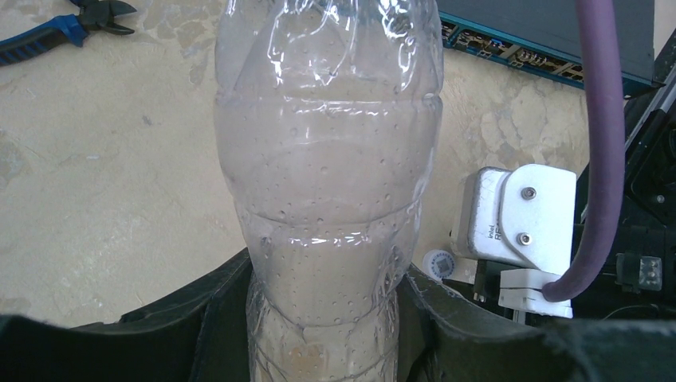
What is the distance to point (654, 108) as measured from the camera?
0.43m

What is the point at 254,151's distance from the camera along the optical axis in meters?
0.09

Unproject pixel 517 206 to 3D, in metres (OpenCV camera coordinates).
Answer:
(0.075, 0.006, 0.147)

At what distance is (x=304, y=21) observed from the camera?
8.0 cm

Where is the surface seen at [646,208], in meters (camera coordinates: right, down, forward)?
(0.352, 0.018, 0.395)

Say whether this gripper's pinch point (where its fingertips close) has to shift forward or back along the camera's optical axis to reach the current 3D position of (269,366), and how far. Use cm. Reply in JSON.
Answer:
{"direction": "back", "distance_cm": 3.5}

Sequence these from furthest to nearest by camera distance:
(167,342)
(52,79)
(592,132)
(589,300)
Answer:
1. (52,79)
2. (589,300)
3. (592,132)
4. (167,342)

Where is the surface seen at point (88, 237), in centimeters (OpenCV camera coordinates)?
(-21.0, 3.7, 28.1)

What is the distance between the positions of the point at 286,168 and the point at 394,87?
0.03m

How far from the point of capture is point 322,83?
81 mm

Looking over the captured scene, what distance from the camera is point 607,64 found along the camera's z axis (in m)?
0.08

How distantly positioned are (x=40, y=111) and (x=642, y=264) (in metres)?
0.43

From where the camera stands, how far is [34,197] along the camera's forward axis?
277mm

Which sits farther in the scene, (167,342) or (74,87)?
(74,87)

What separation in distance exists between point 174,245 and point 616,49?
1.012 feet

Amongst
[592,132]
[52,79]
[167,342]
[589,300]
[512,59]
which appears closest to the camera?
[167,342]

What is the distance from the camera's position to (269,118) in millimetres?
83

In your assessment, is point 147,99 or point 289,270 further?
point 147,99

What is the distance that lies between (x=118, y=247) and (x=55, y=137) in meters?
0.11

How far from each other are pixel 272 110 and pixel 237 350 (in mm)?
75

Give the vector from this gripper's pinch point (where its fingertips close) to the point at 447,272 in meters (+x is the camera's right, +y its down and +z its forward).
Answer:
(0.112, 0.055, 0.193)

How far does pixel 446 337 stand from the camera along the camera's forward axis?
0.06m

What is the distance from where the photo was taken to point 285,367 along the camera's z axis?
11.1cm

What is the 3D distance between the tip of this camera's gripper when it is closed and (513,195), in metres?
0.09

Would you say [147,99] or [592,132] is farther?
[147,99]

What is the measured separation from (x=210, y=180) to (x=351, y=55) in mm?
258

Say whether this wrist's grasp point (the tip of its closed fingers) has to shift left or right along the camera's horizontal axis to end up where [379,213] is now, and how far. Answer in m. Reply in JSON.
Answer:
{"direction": "right", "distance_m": 0.017}
